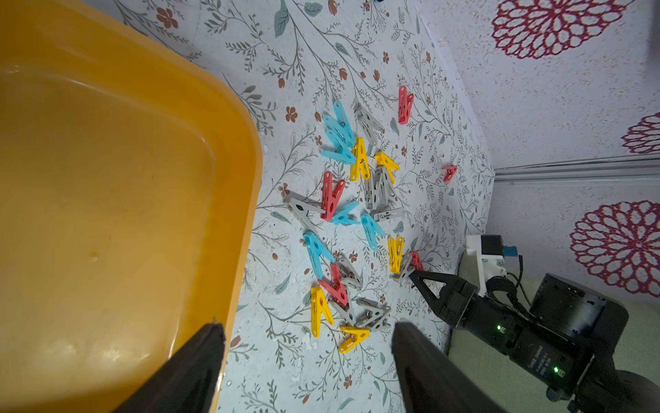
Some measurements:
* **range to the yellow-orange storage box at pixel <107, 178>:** 16.1 cm
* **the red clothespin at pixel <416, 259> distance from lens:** 44.4 cm
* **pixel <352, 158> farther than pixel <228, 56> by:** 9.3 cm
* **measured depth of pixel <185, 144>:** 19.1 cm
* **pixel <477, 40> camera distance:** 46.1 cm
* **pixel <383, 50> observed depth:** 36.8 cm
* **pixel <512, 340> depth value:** 29.0 cm
